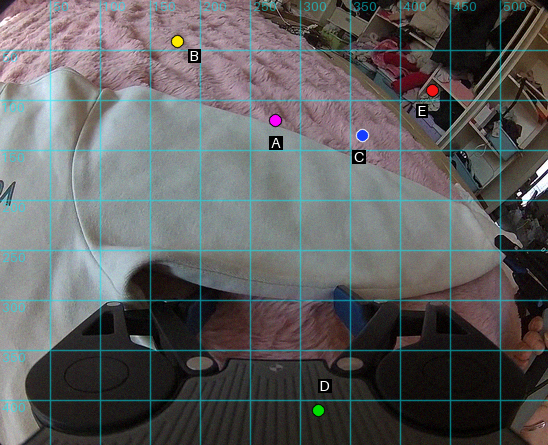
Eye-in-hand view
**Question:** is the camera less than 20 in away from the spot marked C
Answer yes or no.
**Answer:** yes

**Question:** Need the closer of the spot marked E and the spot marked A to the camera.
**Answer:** The spot marked A is closer.

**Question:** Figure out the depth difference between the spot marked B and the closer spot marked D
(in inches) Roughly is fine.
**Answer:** 11 in farther.

